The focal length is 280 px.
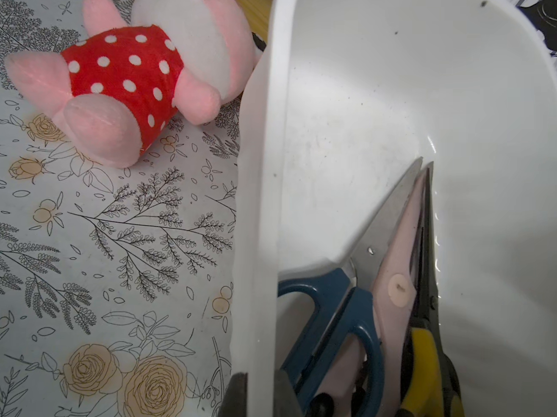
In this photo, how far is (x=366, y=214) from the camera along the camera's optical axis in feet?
0.540

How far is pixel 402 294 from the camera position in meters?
0.146

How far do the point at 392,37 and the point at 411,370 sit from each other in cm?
15.2

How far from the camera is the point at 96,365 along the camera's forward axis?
0.158 metres

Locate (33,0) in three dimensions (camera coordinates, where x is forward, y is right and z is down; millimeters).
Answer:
(256, -229, -182)

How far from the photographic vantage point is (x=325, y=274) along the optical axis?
135 mm

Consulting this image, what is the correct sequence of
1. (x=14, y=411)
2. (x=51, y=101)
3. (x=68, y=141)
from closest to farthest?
(x=14, y=411)
(x=51, y=101)
(x=68, y=141)

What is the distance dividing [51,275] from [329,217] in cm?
17.5

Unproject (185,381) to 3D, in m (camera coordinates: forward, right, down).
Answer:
(0.173, -0.060, 0.103)

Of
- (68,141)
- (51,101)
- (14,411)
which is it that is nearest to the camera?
(14,411)

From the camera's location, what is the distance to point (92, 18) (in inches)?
8.30

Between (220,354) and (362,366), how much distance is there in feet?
0.335

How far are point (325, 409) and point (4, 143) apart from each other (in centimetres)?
26.0

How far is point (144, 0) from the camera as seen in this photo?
0.712 ft

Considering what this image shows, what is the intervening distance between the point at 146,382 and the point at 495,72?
0.827 ft

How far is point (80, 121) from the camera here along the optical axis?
153 mm

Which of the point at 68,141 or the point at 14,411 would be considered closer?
the point at 14,411

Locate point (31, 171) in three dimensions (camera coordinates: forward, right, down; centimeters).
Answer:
(19.1, -17.7, -2.5)

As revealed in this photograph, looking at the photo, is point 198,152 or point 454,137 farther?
point 198,152

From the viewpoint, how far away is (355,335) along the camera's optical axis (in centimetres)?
12.9

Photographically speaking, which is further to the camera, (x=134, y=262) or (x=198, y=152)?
(x=198, y=152)

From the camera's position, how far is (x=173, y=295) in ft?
0.631

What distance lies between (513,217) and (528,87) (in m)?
0.062
